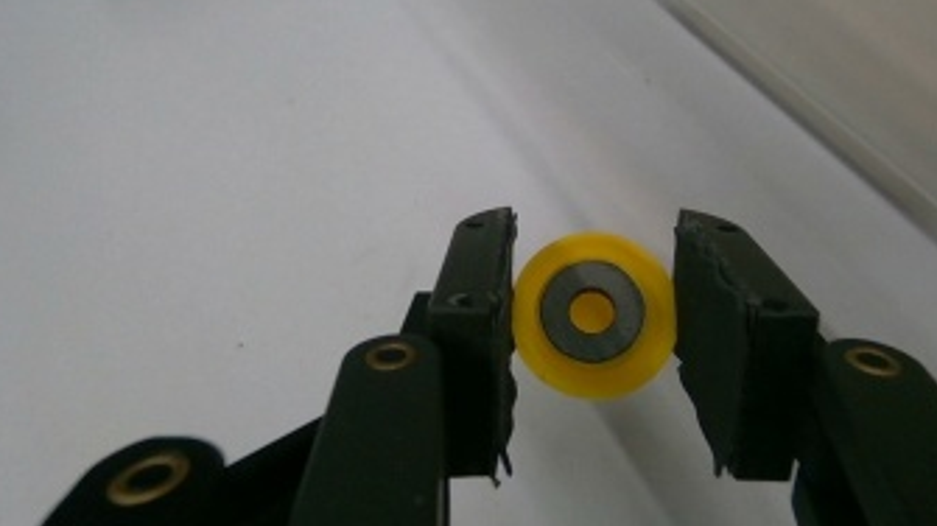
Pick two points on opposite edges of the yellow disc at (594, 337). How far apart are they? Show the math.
Real span ≈ 2.4 cm
Endpoints: (594, 233), (594, 398)
Apparent span = 398 − 233 = 165 px
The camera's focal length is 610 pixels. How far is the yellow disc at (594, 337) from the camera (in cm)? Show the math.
Depth = focal length × real span ÷ apparent span = 610 × 2.4 ÷ 165 = 8.9 cm
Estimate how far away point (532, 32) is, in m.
0.183
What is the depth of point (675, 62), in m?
0.170
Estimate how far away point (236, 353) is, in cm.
14.9
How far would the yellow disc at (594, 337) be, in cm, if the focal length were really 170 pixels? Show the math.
Depth = focal length × real span ÷ apparent span = 170 × 2.4 ÷ 165 = 2.5 cm
